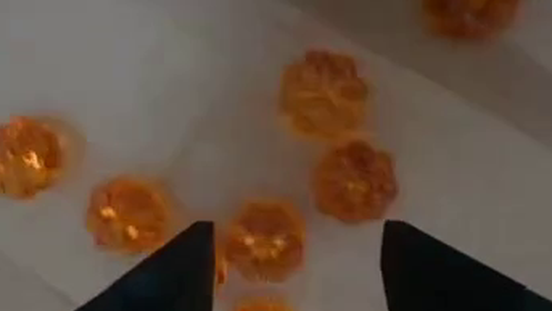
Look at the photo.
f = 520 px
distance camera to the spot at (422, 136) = 5.8 in
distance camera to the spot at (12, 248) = 6.3 in
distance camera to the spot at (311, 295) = 6.3 in
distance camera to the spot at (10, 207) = 6.2 in
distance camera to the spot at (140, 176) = 6.0 in
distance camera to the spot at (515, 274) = 6.1 in
